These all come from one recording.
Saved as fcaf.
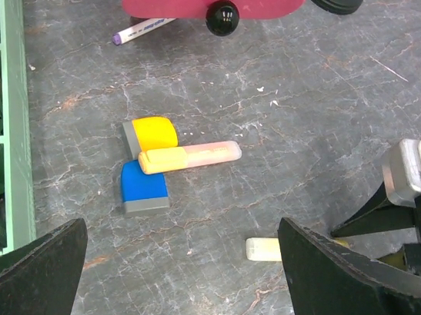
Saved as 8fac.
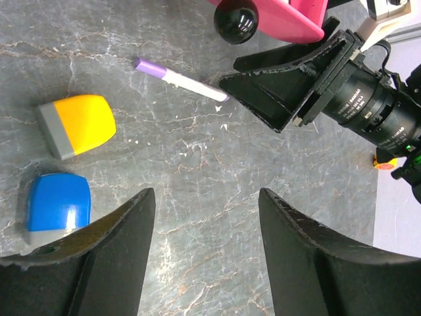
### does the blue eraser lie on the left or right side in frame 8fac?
left

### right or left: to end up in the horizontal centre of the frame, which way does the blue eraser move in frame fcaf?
right

